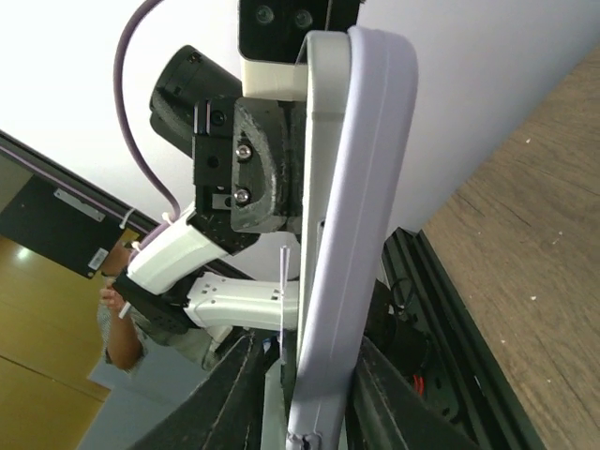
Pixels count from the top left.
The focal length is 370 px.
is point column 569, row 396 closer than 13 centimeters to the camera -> No.
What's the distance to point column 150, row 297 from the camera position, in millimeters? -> Approx. 476 millimeters.
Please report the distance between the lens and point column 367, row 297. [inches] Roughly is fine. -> Approx. 3 inches.
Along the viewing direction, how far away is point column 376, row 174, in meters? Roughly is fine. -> Approx. 0.06 meters.
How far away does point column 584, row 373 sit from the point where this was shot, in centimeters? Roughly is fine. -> Approx. 30 centimeters.
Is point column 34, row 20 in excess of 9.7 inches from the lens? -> Yes.
